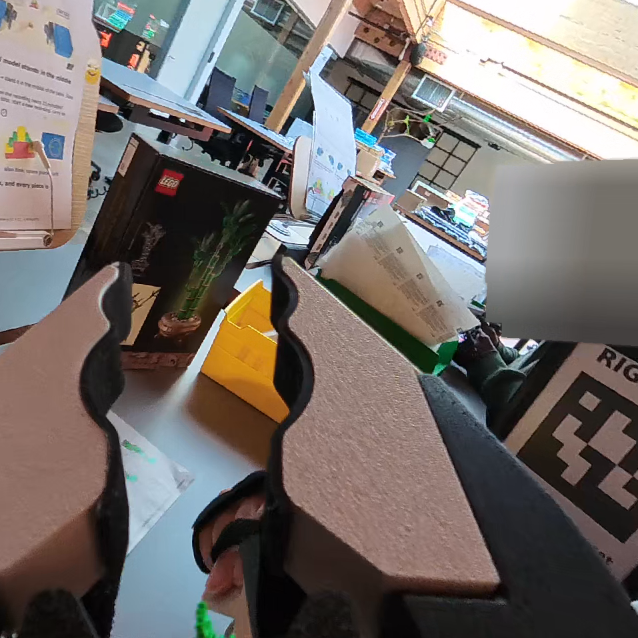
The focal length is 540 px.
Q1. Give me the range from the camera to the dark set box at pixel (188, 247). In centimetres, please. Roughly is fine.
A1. 59

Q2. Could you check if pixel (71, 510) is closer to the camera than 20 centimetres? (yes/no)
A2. Yes.

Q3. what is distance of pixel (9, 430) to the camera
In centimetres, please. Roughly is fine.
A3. 7

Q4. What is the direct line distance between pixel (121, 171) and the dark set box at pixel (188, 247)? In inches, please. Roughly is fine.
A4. 4

